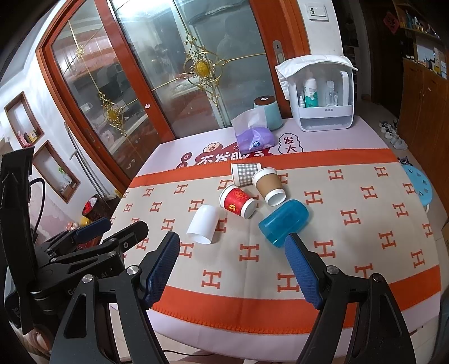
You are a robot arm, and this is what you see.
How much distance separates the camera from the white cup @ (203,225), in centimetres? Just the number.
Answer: 42.9
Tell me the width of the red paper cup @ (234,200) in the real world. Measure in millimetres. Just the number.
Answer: 62
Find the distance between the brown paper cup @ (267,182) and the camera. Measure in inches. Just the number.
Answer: 17.9
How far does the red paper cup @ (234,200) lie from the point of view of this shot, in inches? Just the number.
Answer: 17.6
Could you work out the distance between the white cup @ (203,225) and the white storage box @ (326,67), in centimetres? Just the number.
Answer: 69.9
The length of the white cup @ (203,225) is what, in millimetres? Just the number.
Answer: 108
